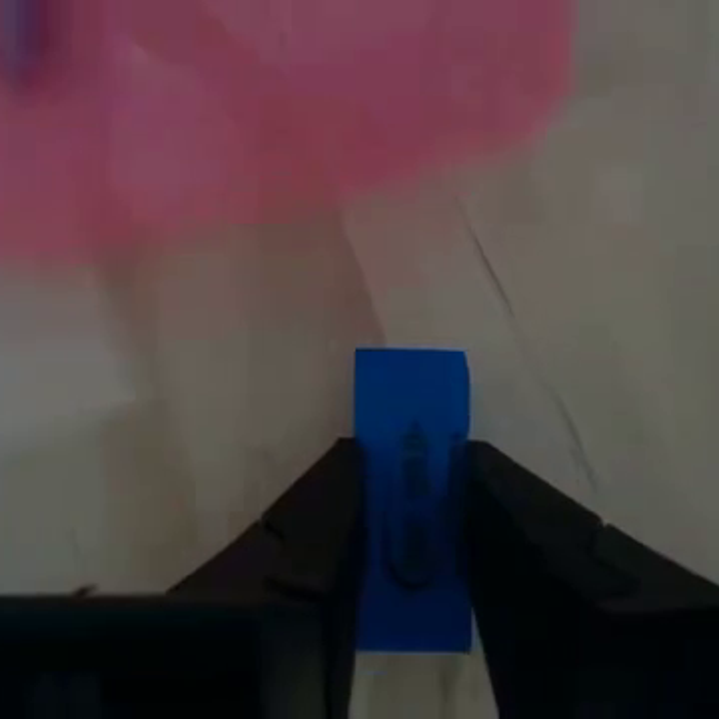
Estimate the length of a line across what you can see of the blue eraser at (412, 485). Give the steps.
True span: about 4.5 cm
Endpoints: (411, 348), (414, 651)
Span in pixels = sqrt((414 - 411)^2 + (651 - 348)^2) = 303 px
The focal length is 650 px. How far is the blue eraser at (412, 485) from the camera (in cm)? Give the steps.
Distance from the camera = focal length * true span / span in pixels = 650 * 4.5 / 303 = 9.7 cm
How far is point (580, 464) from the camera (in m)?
0.13
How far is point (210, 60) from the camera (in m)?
0.14
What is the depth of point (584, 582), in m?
0.06
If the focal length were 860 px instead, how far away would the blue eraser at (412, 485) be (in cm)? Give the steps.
Distance from the camera = focal length * true span / span in pixels = 860 * 4.5 / 303 = 12.8 cm
